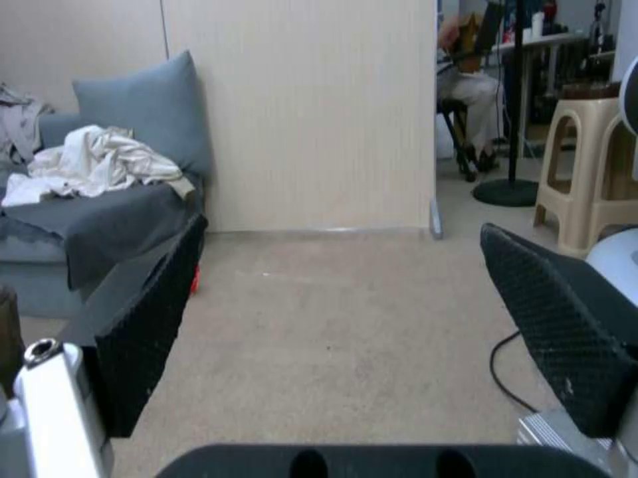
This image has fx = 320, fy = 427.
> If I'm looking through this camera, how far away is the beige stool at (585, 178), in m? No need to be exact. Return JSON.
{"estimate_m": 1.1}
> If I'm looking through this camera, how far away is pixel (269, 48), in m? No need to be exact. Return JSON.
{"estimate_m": 1.4}
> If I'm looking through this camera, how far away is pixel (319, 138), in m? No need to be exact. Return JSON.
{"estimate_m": 1.5}
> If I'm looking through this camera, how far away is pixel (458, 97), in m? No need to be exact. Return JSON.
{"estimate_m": 1.9}
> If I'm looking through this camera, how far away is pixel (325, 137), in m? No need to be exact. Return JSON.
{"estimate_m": 1.5}
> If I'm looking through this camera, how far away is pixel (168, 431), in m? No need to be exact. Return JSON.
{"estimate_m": 0.7}
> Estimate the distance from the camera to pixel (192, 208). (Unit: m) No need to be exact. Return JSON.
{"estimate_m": 1.5}
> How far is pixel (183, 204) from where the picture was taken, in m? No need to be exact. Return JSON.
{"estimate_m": 1.5}
